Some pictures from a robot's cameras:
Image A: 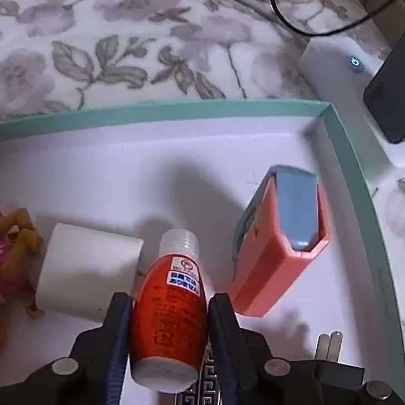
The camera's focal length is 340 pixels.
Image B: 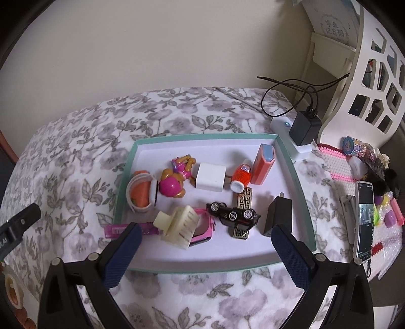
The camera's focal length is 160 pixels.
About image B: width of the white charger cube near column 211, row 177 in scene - 1.6 inches
